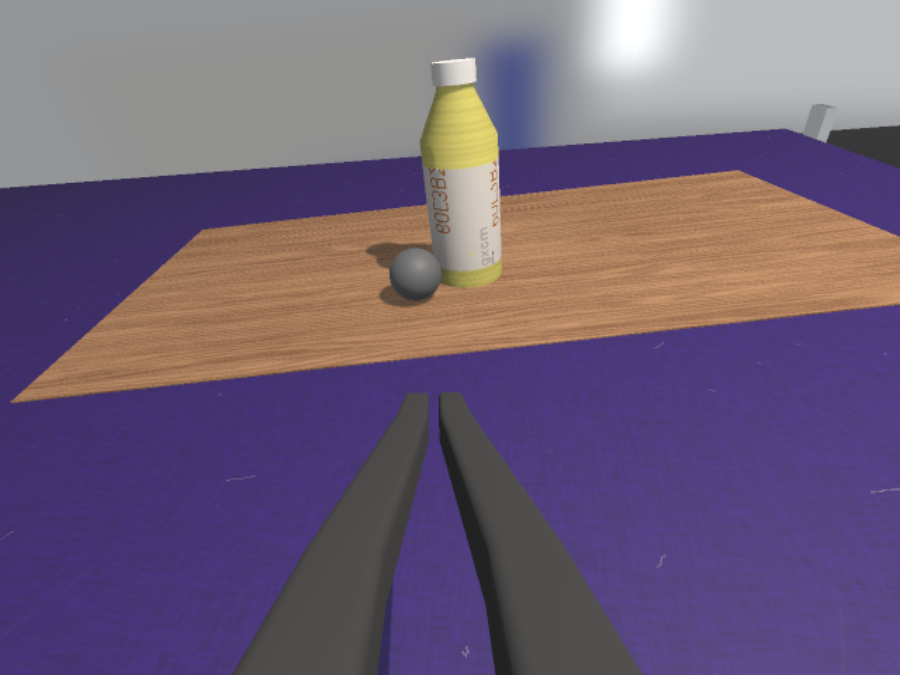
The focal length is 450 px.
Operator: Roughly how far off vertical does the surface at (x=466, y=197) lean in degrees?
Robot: 0 deg
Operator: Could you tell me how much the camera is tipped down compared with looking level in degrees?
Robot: 34 deg
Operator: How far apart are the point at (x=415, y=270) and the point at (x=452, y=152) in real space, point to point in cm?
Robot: 8.4 cm
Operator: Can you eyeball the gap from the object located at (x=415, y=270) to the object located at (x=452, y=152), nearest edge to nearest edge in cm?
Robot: 0.7 cm
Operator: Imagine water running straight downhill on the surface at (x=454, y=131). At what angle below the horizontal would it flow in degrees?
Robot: 63 deg
